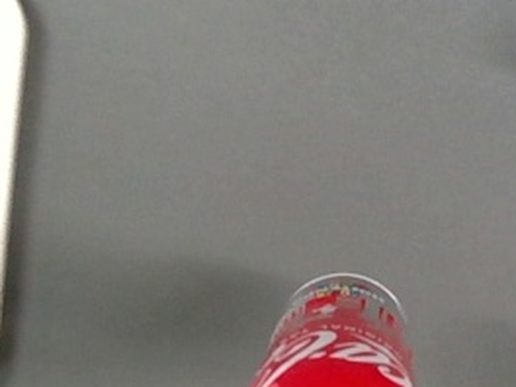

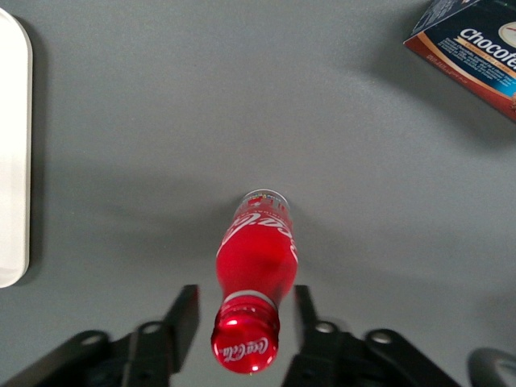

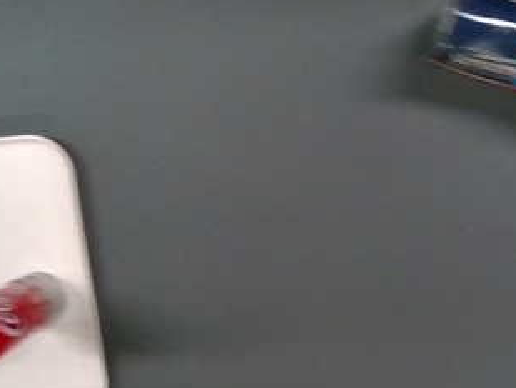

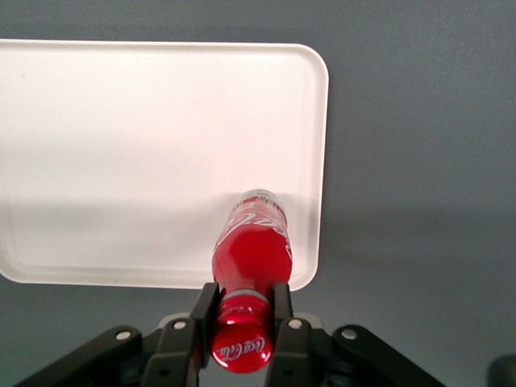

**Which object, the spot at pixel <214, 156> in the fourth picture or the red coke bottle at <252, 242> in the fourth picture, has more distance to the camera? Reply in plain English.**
The spot at pixel <214, 156> in the fourth picture is further away.

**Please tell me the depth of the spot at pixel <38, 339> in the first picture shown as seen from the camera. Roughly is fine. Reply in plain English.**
I'd estimate 0.49m.

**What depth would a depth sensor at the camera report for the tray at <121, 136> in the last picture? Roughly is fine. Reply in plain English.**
It's 0.34m away.

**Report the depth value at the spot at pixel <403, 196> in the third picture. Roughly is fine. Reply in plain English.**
0.57m.

